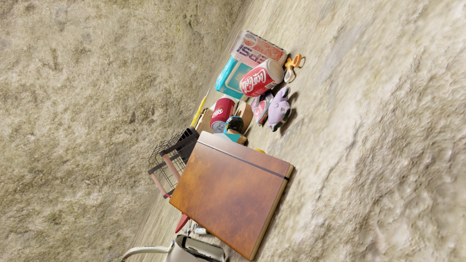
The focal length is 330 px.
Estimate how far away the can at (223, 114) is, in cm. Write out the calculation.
Edge pixels: (228, 97), (217, 133)
True size: about 10.8 cm
Apparent size = sqrt((228 - 217)^2 + (133 - 97)^2) = 38 px
Depth = focal length * true size / apparent size = 330 * 10.8 / 38 = 93.8 cm
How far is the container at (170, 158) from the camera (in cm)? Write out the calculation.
Edge pixels: (193, 127), (161, 194)
True size: about 22.6 cm
Apparent size = sqrt((193 - 161)^2 + (194 - 127)^2) = 74 px
Depth = focal length * true size / apparent size = 330 * 22.6 / 74 = 100.8 cm
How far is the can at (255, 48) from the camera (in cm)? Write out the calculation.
Edge pixels: (235, 39), (283, 65)
True size: about 14.0 cm
Apparent size = sqrt((283 - 235)^2 + (65 - 39)^2) = 55 px
Depth = focal length * true size / apparent size = 330 * 14.0 / 55 = 84.0 cm
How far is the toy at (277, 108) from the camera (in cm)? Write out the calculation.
Edge pixels: (281, 88), (278, 128)
True size: about 8.1 cm
Apparent size = sqrt((281 - 278)^2 + (128 - 88)^2) = 40 px
Depth = focal length * true size / apparent size = 330 * 8.1 / 40 = 66.8 cm
